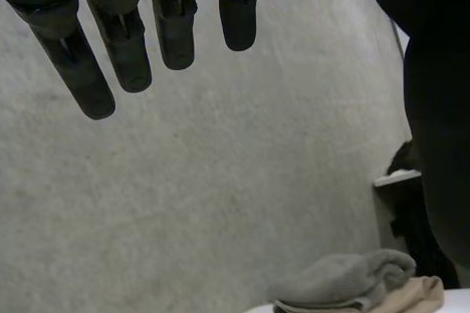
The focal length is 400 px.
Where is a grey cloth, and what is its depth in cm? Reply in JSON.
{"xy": [356, 281], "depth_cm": 61.6}
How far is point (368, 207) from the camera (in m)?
1.694
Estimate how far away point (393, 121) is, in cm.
219.4
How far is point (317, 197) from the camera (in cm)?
138.2
